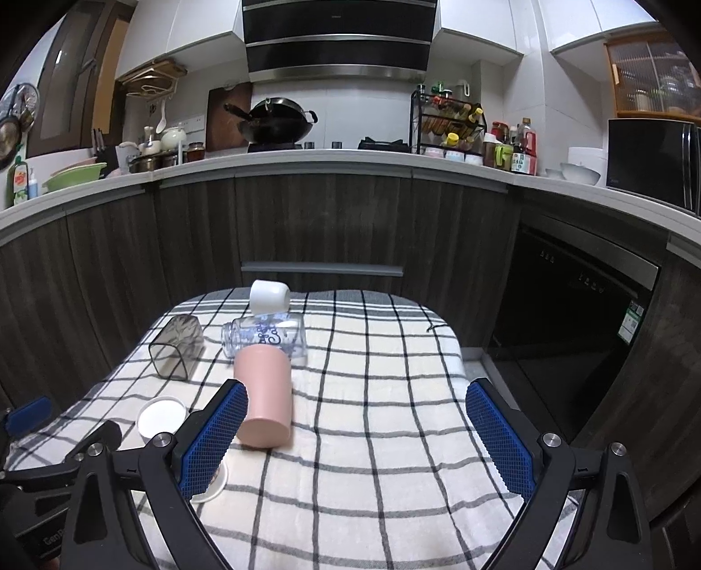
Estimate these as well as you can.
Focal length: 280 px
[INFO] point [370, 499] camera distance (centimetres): 20
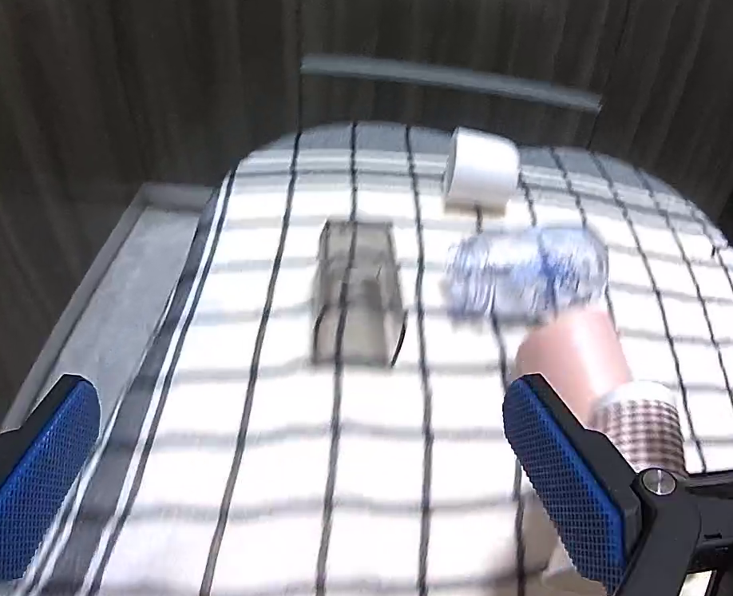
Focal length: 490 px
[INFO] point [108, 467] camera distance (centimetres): 27
